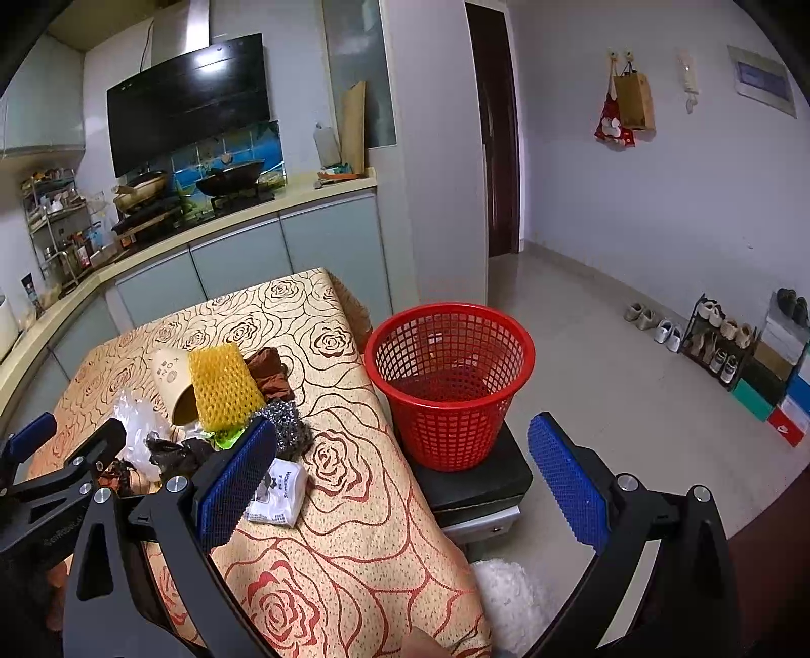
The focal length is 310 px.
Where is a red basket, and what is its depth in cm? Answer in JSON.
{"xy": [448, 366], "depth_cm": 50.3}
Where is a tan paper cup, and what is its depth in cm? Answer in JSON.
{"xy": [170, 364], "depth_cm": 26.3}
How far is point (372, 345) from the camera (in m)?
0.389
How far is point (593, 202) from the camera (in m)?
1.615
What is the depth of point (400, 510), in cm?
20.8
